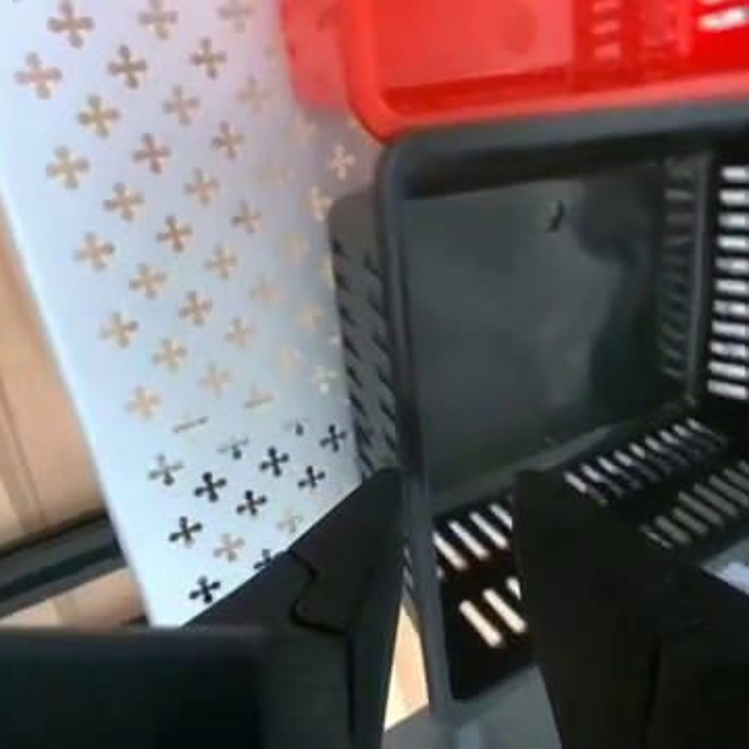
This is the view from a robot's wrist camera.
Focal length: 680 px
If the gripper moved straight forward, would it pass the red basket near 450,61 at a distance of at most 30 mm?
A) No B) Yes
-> A
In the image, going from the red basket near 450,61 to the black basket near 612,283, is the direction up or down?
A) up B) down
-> B
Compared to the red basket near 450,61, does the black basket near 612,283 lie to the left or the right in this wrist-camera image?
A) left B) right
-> B
